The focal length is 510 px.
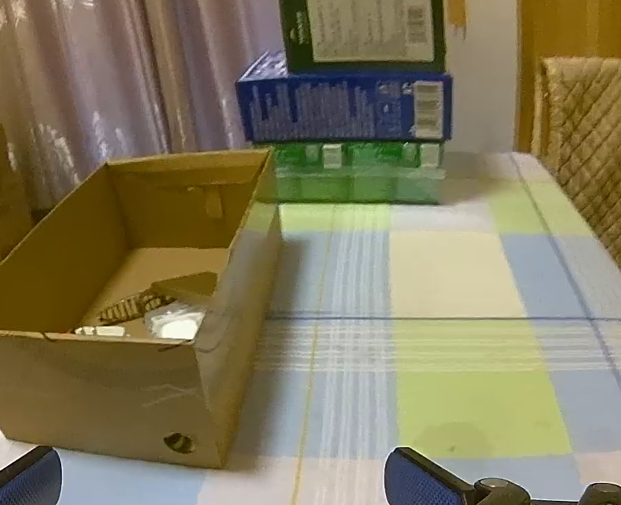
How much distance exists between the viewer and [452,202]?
2.384ft

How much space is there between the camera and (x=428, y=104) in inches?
25.24

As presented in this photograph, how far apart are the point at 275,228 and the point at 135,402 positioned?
0.300 m

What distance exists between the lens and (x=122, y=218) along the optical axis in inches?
25.06

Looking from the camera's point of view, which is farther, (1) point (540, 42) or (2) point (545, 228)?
(1) point (540, 42)

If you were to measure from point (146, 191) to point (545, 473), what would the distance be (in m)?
0.532

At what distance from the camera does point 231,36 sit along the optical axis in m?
1.584

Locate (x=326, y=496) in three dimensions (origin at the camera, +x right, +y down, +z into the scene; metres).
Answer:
(0.016, 0.173, 0.340)

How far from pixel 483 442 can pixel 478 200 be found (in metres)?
0.433

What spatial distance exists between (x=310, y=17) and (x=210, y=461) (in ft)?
1.704

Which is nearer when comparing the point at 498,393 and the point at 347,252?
the point at 498,393

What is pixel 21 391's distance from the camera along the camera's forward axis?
340 mm

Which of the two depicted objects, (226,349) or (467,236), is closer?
(226,349)

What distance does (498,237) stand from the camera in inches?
25.32

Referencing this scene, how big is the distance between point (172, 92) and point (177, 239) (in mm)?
1124

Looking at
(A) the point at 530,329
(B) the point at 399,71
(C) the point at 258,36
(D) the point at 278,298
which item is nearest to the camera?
(A) the point at 530,329

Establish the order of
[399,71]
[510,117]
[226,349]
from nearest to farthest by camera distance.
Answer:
[226,349] → [399,71] → [510,117]

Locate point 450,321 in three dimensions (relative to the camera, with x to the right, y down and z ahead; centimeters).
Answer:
(14.3, 6.6, 50.6)

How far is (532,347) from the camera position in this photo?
1.531 feet

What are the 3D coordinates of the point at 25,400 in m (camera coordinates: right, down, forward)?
(-0.222, 0.112, 0.345)

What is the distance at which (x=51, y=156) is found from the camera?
5.904ft

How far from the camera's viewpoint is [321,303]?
0.541m

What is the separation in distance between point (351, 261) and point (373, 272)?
1.33 inches
